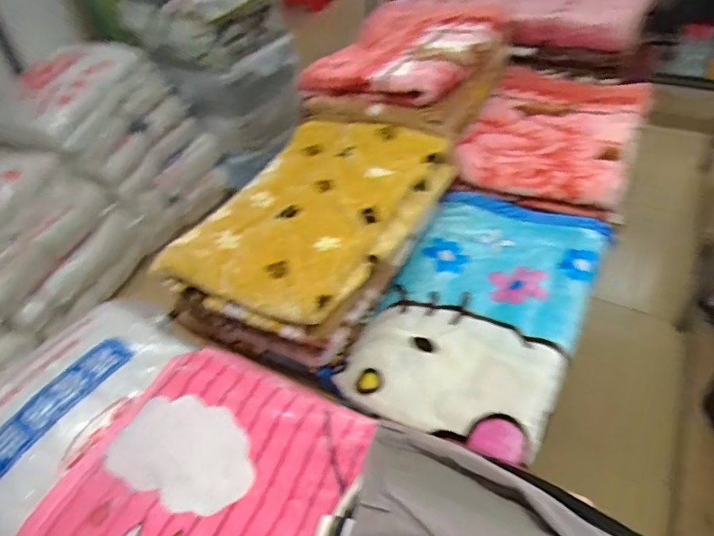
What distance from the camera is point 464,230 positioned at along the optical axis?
1379 mm

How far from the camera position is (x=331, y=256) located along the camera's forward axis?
3.632 feet

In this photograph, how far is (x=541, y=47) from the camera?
1.781 m

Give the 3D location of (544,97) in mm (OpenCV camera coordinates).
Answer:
(584, -532, 1652)

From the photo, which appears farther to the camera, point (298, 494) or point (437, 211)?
point (437, 211)

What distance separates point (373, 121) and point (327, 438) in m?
0.844

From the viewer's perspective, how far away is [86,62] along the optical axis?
1.664m

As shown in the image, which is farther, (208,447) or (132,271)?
(132,271)

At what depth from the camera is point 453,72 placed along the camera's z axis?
56.05 inches

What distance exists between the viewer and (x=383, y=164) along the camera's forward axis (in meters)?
1.321

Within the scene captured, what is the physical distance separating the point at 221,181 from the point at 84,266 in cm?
64.7

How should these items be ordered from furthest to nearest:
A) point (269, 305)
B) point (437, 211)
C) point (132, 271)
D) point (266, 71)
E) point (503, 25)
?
point (266, 71) → point (132, 271) → point (503, 25) → point (437, 211) → point (269, 305)

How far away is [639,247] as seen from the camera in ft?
6.389

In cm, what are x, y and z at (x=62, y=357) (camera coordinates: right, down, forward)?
(-66.0, 20.1, 119.0)

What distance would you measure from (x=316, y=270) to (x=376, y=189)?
0.292 meters

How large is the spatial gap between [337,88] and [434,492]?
111.7 cm

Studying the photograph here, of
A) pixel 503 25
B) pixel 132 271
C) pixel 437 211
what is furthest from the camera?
pixel 132 271

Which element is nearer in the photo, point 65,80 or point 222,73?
point 65,80

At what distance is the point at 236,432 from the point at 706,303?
1352mm

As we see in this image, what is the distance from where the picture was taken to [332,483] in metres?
0.919

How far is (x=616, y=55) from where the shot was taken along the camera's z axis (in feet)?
5.796

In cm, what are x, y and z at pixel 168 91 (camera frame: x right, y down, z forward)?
(-73.4, -68.7, 206.1)

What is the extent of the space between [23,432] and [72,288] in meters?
0.788
